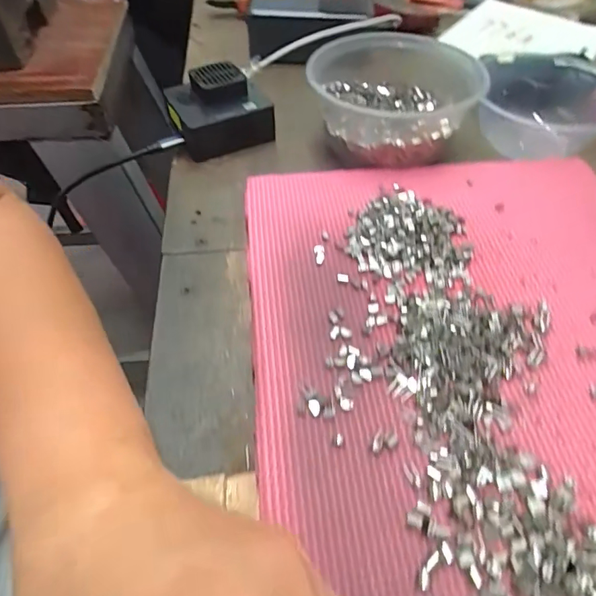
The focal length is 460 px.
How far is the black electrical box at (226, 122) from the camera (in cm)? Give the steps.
Edge pixels: (170, 117), (274, 117)
True size ~ 9.1 cm
Size in pixels = 274 - 170 = 104 px
Depth = focal length * true size / size in pixels = 460 * 9.1 / 104 = 40.2 cm
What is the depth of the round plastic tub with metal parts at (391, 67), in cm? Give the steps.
Edge pixels: (310, 86), (488, 75)
True size ~ 14.8 cm
Size in pixels = sqrt((488 - 310)**2 + (86 - 75)**2) = 178 px
Depth = focal length * true size / size in pixels = 460 * 14.8 / 178 = 38.2 cm
